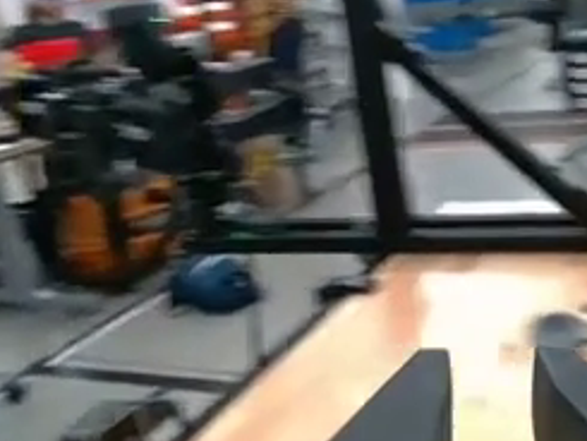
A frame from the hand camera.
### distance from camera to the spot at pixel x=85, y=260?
337.2 cm

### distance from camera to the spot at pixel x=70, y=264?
343.1 cm

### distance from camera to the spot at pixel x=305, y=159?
455.6 cm

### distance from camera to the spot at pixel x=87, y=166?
82.7 cm

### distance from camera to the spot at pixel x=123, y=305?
322.5 cm

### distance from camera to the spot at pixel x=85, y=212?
334.1 cm

